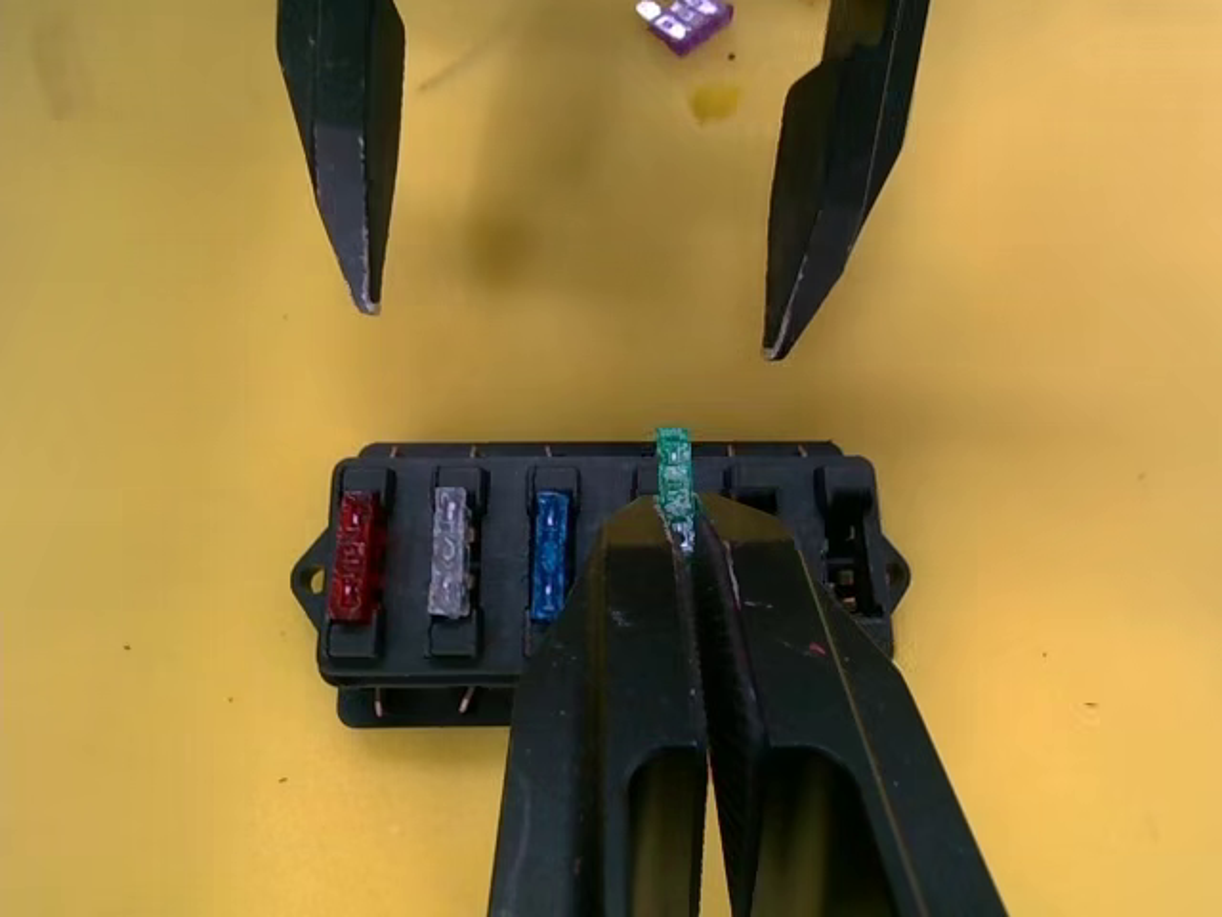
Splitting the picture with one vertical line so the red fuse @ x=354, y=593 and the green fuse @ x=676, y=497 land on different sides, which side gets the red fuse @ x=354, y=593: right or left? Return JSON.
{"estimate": "left"}
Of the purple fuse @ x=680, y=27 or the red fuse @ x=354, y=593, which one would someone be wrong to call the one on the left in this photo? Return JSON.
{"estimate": "the purple fuse"}
